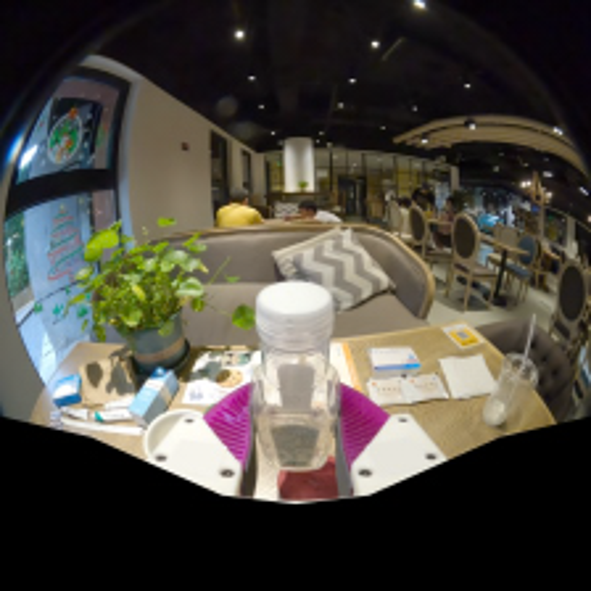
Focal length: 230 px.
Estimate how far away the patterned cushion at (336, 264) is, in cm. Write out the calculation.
Real size ≈ 37.2 cm
Endpoints: (319, 243), (363, 299)
Size in the image = √((363 − 319)² + (299 − 243)²) = 71 px
Distance from the camera = focal length × real size ÷ size in the image = 230 × 37.2 ÷ 71 = 120.5 cm
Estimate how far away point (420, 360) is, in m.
0.408
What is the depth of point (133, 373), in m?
0.345
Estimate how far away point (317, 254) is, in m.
1.168
